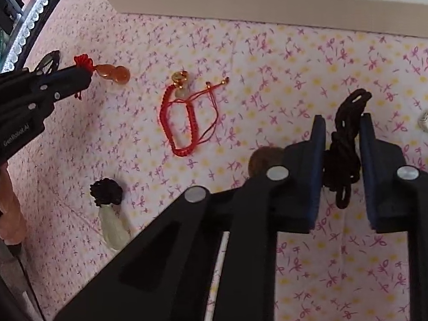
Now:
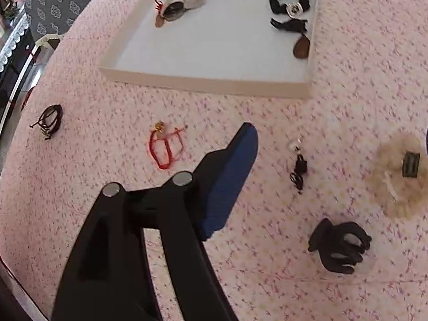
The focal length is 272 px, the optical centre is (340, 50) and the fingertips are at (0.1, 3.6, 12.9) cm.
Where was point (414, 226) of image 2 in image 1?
out of view
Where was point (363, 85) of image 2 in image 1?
out of view
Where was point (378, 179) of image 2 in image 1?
out of view
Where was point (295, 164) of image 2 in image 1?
out of view
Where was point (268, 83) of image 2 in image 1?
[390, 4]
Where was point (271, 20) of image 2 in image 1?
out of view
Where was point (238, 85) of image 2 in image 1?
[331, 8]
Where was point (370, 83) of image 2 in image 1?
out of view
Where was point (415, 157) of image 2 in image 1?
out of view
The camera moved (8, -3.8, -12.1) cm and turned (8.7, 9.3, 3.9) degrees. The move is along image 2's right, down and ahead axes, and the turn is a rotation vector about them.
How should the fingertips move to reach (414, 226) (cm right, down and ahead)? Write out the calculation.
Match in image 1: out of view, so can't triangulate
Estimated depth ≈ 20.9 cm
Right of the camera ≈ 7.0 cm
Down from the camera ≈ 16.5 cm
From the fingertips = (right, down, depth) - fingertips = (7.0, 16.5, 20.9) - (0.1, 3.6, 12.9) = (6.9, 12.9, 8.0) cm
Between the fingers? no
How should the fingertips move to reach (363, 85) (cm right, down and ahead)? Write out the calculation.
Match in image 1: out of view, so can't triangulate
Estimated depth ≈ 31.8 cm
Right of the camera = (x - centre x) × depth / focal length = (363 - 340) × 31.8 / 272 = 2.7 cm
Down from the camera = (y - centre y) × depth / focal length = (85 - 50) × 31.8 / 272 = 4.1 cm
From the fingertips = (right, down, depth) - fingertips = (2.7, 4.1, 31.8) - (0.1, 3.6, 12.9) = (2.6, 0.5, 18.9) cm
Between the fingers? no
